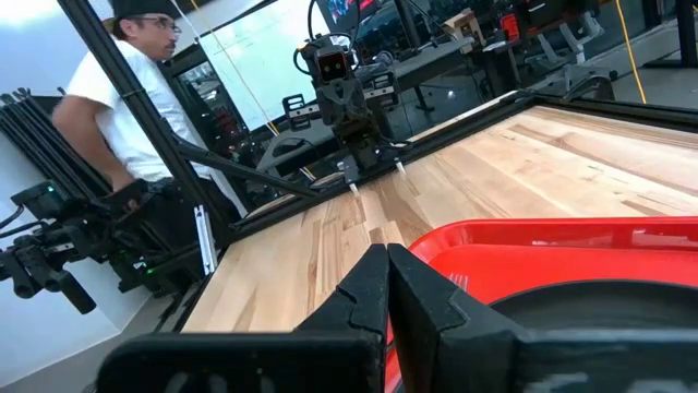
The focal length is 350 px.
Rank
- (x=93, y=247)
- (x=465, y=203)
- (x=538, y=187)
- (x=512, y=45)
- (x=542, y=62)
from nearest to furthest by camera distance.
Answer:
(x=538, y=187) → (x=465, y=203) → (x=93, y=247) → (x=512, y=45) → (x=542, y=62)

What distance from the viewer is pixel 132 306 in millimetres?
2831

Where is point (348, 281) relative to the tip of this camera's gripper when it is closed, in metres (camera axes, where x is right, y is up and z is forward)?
(-0.012, 0.000, -0.031)

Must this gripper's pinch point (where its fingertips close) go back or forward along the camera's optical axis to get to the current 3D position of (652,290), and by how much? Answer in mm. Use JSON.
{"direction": "forward", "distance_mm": 123}

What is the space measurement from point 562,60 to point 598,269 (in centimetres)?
361.9

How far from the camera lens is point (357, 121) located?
28.08 inches

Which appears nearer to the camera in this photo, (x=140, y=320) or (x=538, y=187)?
(x=538, y=187)

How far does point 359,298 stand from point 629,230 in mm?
336

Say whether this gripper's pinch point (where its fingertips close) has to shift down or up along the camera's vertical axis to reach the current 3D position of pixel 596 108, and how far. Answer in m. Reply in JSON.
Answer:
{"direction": "up", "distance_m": 0.162}

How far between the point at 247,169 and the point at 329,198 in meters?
0.19

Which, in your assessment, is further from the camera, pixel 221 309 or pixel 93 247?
pixel 93 247

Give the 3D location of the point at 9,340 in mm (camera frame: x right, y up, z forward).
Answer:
(-2502, -1032, 2537)

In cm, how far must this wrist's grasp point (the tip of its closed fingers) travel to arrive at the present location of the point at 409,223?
42.4

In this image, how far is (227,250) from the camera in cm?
77.0

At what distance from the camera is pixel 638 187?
0.38 m

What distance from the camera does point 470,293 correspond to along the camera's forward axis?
34.2cm

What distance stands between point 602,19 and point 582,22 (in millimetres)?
409

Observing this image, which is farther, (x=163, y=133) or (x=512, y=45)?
(x=512, y=45)

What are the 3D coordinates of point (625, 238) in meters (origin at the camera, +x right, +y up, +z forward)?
(0.237, -0.037, 0.308)

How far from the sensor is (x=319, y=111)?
0.58 meters

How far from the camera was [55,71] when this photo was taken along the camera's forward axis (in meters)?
2.50

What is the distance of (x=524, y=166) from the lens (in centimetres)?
52.8

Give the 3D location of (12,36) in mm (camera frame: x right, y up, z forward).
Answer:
(-2313, 1077, 2370)

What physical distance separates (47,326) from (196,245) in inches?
106.06

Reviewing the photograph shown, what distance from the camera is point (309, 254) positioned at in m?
0.57

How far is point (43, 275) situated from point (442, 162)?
74.8cm

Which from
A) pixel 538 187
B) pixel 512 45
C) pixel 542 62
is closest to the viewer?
pixel 538 187
